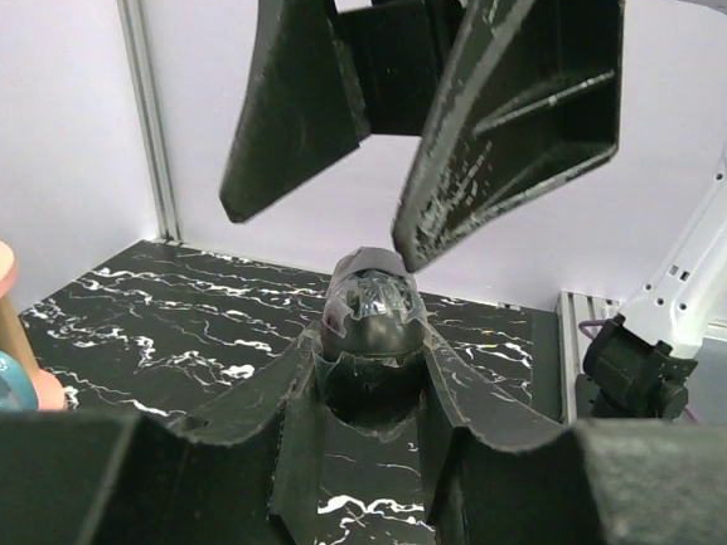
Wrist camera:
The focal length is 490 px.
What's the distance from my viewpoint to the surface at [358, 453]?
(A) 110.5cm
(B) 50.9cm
(B) 50.9cm
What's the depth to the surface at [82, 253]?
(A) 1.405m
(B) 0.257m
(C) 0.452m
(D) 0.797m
(D) 0.797m
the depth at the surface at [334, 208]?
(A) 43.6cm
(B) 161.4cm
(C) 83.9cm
(C) 83.9cm
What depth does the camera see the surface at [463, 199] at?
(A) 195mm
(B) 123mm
(B) 123mm
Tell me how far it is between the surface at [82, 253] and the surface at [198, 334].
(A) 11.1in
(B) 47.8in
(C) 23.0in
(A) 11.1in
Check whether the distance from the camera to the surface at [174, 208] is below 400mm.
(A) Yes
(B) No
(B) No
